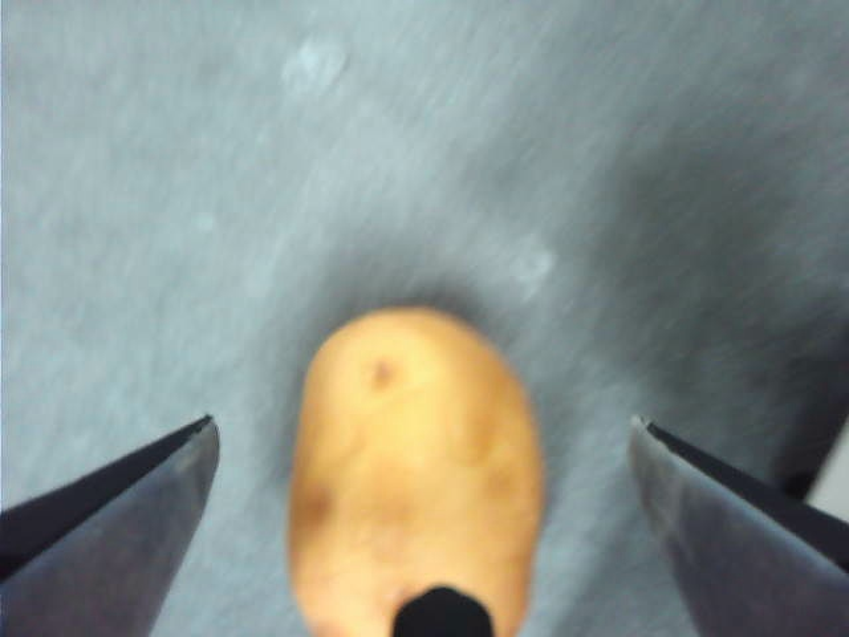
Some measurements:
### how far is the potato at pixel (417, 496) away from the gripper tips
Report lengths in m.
My estimate: 0.009 metres.

